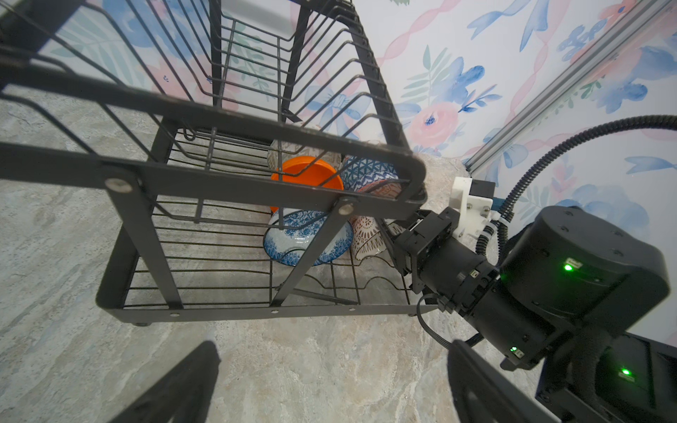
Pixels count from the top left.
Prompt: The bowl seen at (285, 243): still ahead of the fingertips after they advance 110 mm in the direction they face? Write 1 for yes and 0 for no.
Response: 1

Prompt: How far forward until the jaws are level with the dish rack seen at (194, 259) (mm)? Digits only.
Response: 194

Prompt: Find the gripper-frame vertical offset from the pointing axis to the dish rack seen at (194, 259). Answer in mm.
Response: 95 down

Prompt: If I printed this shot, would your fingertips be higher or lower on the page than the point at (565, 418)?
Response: higher

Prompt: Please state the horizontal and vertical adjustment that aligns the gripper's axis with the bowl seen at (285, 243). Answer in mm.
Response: 64 to the left; 93 down

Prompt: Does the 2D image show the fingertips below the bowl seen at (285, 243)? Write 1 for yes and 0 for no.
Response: 1

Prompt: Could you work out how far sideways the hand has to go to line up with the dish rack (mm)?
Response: 178 to the left

